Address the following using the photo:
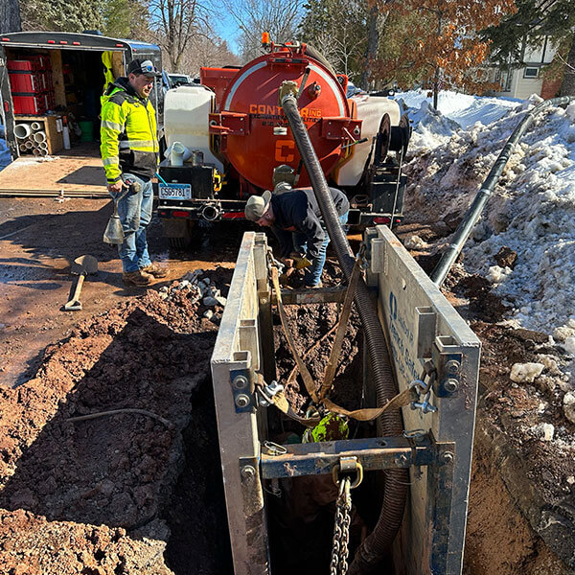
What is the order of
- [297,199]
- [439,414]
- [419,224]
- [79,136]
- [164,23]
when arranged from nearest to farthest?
[439,414]
[297,199]
[419,224]
[79,136]
[164,23]

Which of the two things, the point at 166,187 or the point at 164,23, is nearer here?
the point at 166,187

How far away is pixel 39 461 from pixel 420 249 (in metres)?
5.78

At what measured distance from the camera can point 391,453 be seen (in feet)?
8.24

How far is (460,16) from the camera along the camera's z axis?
39.1 ft

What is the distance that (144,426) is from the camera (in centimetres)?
338

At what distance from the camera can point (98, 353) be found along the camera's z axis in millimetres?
4055

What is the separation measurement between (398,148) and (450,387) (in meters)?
4.30

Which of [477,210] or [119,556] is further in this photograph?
[477,210]

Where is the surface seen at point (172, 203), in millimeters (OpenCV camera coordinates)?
(-1359, -995, 6348)

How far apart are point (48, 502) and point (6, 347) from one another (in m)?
2.20

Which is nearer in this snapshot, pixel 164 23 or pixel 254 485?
pixel 254 485

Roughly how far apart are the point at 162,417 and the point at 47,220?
6.43 m

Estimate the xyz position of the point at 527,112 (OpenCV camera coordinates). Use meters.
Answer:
(4.06, -2.96, 9.05)

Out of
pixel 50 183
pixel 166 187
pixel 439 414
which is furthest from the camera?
pixel 50 183

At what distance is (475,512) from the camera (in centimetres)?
349

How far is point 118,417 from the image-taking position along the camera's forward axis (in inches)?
136

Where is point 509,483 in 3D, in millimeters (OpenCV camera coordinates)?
(1391, 1228, 3354)

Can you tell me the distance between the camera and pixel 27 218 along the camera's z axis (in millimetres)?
8906

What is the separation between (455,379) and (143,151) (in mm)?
4452

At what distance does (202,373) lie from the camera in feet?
13.5

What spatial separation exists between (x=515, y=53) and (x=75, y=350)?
16853mm

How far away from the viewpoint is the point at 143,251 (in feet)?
20.5
